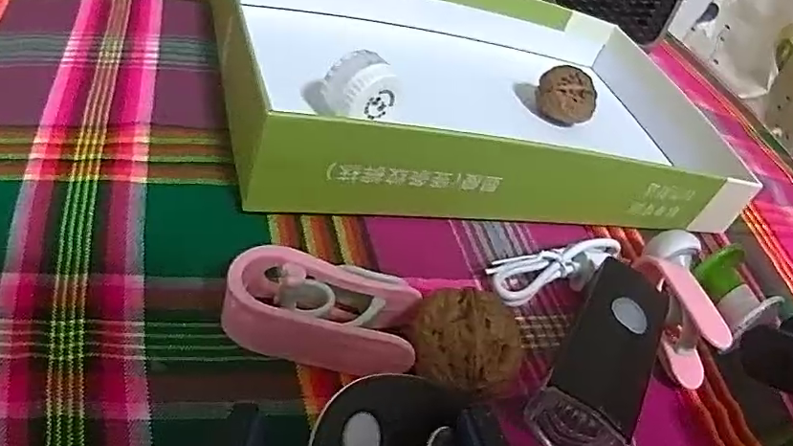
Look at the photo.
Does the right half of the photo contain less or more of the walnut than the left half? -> more
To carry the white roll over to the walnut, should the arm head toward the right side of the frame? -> yes
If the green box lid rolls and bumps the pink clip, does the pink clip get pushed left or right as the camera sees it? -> left
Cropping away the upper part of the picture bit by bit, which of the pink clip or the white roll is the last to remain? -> the pink clip
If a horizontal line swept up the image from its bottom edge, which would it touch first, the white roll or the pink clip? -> the pink clip
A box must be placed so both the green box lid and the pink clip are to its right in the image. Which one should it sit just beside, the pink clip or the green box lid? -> the pink clip
